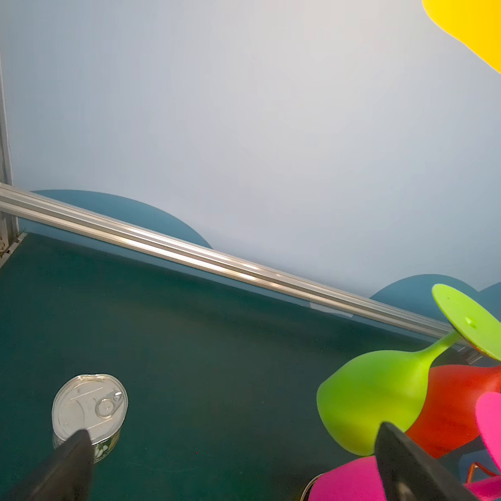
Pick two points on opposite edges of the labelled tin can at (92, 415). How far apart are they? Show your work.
Physical span ≈ 7.1 cm
Opposite edges: (53, 404), (121, 424)
Span in pixels = √((121 − 53)² + (424 − 404)²) = 71 px
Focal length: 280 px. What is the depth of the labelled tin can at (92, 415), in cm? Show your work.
Depth = focal length × physical span ÷ span in pixels = 280 × 7.1 ÷ 71 = 28.0 cm
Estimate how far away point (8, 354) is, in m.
0.36
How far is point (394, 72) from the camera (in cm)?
38.2
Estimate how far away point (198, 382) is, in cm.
43.0
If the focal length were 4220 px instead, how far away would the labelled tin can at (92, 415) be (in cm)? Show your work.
Depth = focal length × physical span ÷ span in pixels = 4220 × 7.1 ÷ 71 = 422.0 cm
